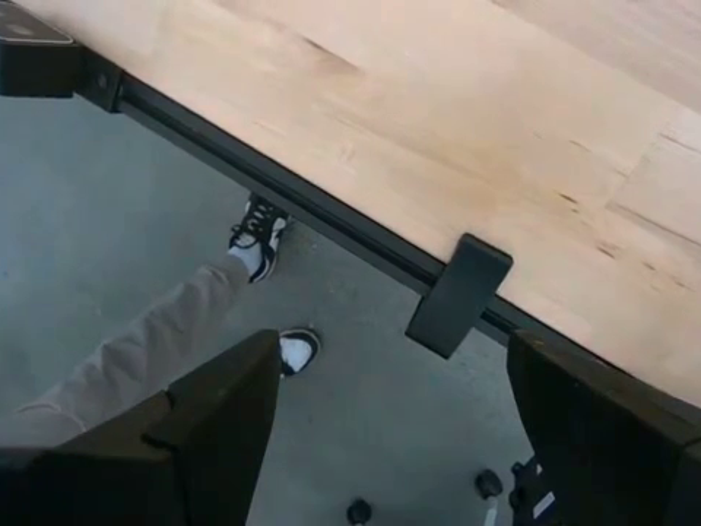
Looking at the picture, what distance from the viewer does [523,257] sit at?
0.709ft

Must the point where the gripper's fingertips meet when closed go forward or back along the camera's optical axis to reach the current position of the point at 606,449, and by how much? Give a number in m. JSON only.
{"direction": "back", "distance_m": 0.038}

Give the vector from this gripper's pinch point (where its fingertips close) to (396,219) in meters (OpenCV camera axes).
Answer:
(0.011, -0.040, 0.119)

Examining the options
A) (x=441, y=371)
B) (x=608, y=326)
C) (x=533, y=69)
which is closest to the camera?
(x=533, y=69)

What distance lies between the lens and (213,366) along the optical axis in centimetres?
8.4

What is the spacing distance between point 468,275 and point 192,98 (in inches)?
6.42

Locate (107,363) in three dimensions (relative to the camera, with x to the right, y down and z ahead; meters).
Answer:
(-0.395, 0.163, 0.766)

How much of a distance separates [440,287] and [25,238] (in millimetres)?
1592

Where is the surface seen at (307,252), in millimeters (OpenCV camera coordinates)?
(-107, -27, 1190)

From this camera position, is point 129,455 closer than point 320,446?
Yes

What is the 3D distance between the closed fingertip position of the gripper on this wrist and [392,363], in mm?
1134

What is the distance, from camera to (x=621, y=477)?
6.8cm

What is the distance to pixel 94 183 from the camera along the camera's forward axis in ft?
4.233

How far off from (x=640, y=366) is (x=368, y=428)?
1.163 metres

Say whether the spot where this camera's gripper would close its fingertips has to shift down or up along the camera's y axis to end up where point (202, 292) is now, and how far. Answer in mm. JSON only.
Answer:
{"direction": "down", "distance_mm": 43}

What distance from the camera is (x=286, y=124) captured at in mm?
230

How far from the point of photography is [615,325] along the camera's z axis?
21.3 cm

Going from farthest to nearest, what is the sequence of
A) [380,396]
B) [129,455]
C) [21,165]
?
[21,165]
[380,396]
[129,455]

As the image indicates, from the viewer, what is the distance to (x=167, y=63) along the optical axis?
9.39 inches

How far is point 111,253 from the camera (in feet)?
4.415

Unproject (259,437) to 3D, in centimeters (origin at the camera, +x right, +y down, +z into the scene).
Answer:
(-1.7, 3.3, 8.9)

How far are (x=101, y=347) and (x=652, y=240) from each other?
835 millimetres

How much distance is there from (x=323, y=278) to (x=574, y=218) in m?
1.010

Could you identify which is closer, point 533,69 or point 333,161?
point 533,69

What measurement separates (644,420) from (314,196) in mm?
190

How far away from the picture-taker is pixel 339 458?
1.364 m

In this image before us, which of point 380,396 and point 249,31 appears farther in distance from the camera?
point 380,396
